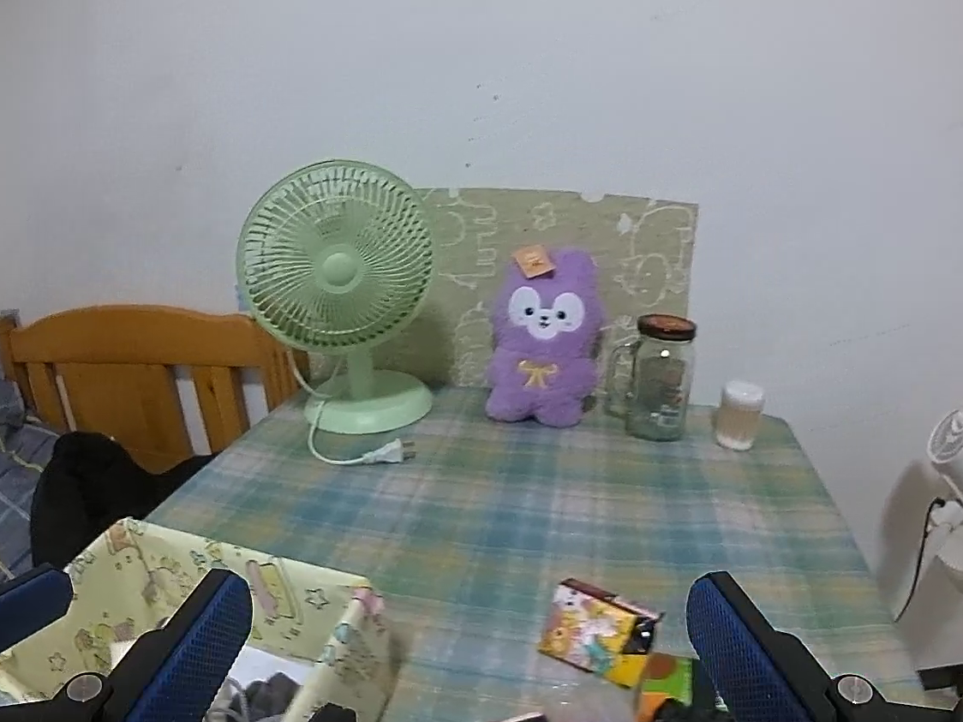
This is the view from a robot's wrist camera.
> Cropping slivers off the image's lower edge, which object is lost sooner, the colourful pack or the purple plush toy?
the colourful pack
> Suppose the image is a map with north at the top. Is the colourful pack north of the purple plush toy?
no
